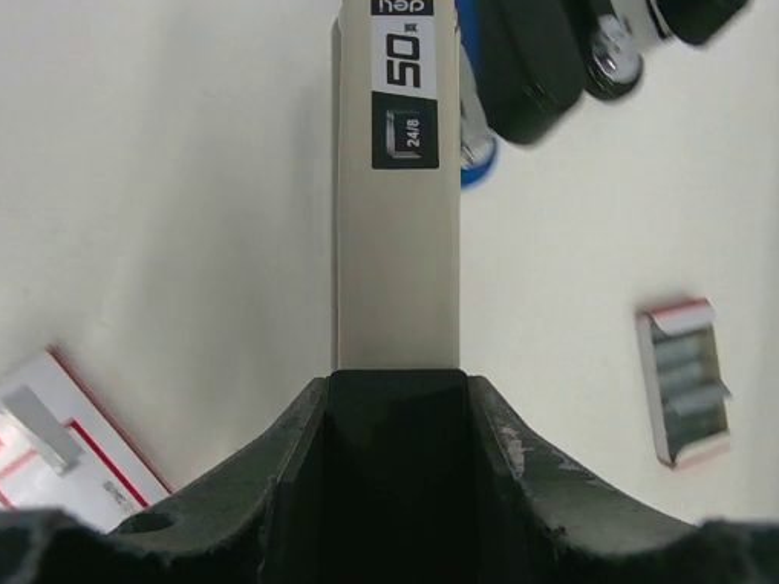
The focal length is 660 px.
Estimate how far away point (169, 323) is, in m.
0.21
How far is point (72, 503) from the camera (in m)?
0.18
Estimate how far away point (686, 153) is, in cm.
31.9
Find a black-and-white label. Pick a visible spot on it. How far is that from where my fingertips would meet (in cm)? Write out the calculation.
Where the fingertips would meet: at (401, 390), depth ≈ 14.9 cm
Black-and-white label: at (406, 133), depth ≈ 13.1 cm
Forward = object depth − fingertip depth = 13.1 − 14.9 = -1.8 cm
Right of the fingertips ≈ 0.1 cm
Down from the fingertips ≈ -5.3 cm
Straight-line distance = √(forward² + right² + down²) = √((-1.8)² + 0.1² + (-5.3)²) = 5.6 cm
